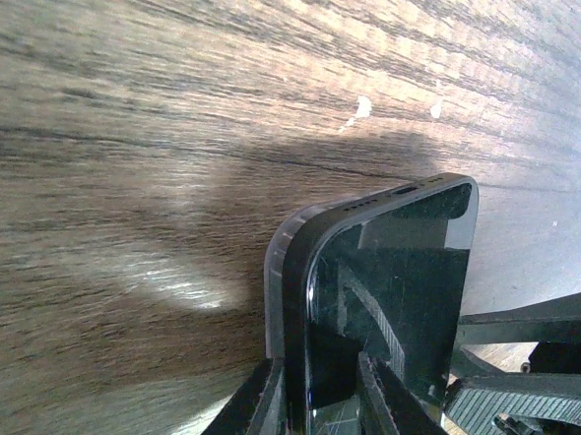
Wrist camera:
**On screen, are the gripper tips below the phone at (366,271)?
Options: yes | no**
yes

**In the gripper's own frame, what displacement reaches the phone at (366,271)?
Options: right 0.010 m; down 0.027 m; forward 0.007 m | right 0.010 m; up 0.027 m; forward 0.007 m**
right 0.010 m; up 0.027 m; forward 0.007 m

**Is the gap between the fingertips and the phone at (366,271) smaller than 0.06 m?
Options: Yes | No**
Yes

